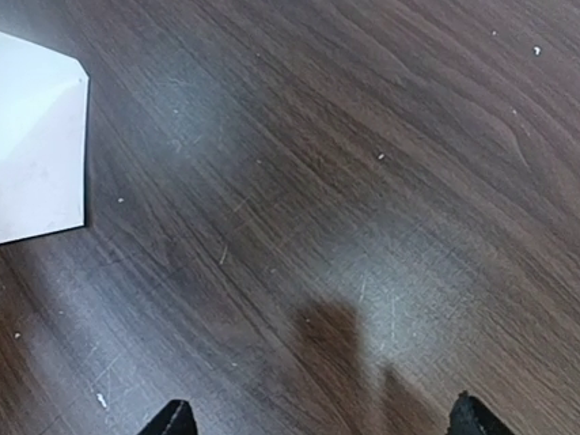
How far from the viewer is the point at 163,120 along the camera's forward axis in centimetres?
28.8

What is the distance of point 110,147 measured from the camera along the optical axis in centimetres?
28.9

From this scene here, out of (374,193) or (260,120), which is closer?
(374,193)

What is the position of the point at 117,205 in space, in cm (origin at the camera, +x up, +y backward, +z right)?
(0.6, -27.8, -10.9)

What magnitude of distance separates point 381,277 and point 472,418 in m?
0.17

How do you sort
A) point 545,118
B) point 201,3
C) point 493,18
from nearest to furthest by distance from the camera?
point 545,118
point 493,18
point 201,3

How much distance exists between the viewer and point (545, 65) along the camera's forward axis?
26.3cm

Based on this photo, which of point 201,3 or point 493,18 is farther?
point 201,3

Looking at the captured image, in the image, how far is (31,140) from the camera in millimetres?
299

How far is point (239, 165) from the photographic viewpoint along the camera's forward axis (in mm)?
274

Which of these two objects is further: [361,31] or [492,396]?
[361,31]

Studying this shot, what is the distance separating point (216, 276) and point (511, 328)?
168 mm

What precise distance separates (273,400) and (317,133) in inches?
6.11

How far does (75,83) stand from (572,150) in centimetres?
34.5

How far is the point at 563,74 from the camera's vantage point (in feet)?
0.85

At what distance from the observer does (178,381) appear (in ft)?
0.81

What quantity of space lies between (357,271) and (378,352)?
0.05 m

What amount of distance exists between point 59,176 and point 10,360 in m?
0.13

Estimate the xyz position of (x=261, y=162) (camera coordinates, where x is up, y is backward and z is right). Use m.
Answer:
(0.033, -0.272, -0.017)

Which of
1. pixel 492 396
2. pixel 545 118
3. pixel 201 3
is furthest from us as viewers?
pixel 201 3

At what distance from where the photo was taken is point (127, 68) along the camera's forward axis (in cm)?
30.3

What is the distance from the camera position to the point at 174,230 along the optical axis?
0.884 ft

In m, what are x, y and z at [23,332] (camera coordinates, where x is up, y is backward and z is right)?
(-0.079, -0.267, -0.177)
